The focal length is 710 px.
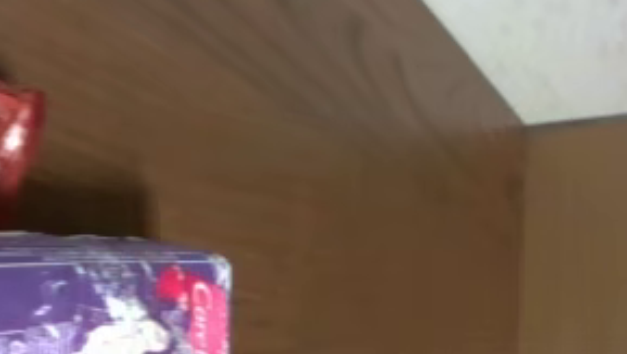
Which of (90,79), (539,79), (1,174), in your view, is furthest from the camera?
(539,79)

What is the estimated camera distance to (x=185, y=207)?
1.071ft

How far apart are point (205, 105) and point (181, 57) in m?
0.027

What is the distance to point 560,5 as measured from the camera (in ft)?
2.026

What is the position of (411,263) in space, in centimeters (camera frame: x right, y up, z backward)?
(7.3, -6.8, -56.2)

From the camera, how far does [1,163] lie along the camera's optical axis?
21.0 centimetres

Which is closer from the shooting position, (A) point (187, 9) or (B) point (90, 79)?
(B) point (90, 79)

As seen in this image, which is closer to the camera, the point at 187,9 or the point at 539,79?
the point at 187,9

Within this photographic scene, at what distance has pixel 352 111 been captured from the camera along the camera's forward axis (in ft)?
1.591

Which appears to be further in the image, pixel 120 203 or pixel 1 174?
pixel 120 203

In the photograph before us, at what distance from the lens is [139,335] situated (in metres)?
0.209

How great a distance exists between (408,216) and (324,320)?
0.496ft

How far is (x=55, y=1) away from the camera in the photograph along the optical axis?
10.39 inches

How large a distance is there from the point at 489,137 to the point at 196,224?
0.484m

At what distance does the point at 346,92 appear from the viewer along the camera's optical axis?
47.6 centimetres

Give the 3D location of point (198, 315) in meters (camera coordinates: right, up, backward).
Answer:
(-0.040, -0.048, -0.241)

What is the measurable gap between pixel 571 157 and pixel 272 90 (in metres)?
0.566

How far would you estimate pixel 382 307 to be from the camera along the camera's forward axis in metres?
0.514

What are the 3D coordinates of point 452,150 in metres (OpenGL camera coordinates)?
(0.119, 0.022, -0.659)

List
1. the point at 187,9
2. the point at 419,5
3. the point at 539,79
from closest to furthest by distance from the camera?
the point at 187,9
the point at 419,5
the point at 539,79

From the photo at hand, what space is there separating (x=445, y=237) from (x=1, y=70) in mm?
462

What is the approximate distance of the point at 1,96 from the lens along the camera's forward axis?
207mm

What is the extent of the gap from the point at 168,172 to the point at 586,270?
0.640 metres
